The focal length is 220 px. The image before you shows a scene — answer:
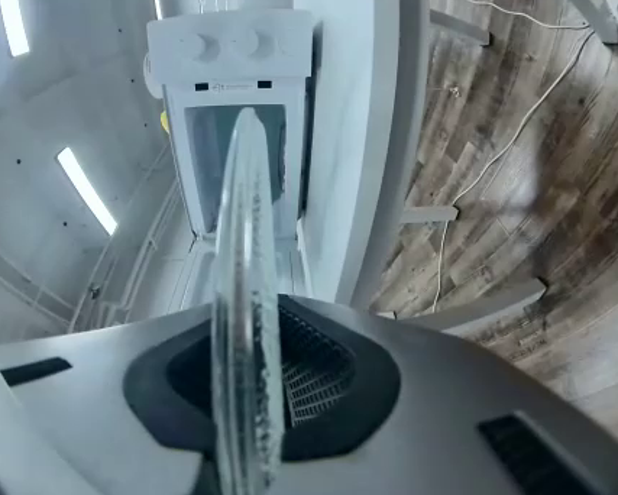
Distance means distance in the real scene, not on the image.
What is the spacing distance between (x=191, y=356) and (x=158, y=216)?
4143mm

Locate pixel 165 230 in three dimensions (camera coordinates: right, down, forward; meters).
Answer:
(-2.616, -0.208, 3.509)

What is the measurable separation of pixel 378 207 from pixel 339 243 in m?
0.06

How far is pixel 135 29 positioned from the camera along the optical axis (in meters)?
1.95

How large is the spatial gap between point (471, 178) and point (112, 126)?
4.51 m

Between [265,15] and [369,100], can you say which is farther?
[265,15]

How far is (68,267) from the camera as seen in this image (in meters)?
1.94

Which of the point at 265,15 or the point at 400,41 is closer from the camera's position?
the point at 400,41

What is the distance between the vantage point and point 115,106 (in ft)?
7.40

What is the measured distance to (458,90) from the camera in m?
0.72

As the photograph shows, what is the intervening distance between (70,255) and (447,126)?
4.06 meters

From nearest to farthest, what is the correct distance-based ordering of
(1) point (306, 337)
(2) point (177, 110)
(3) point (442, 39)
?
(1) point (306, 337), (2) point (177, 110), (3) point (442, 39)

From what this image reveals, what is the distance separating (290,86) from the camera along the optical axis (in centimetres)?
28.1

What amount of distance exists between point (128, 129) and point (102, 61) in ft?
4.35

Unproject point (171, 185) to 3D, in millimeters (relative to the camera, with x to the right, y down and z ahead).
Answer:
(-2699, -1128, 3645)

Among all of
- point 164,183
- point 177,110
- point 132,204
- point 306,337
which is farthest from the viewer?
point 164,183

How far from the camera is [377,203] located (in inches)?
7.83

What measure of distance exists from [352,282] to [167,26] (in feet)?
1.37

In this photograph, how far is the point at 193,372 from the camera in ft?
0.23

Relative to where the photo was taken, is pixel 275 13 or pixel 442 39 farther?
pixel 442 39

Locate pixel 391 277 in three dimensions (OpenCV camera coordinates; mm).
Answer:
(574, 216, 1559)

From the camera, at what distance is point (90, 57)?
1384 mm

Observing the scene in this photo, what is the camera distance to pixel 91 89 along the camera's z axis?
5.479 ft
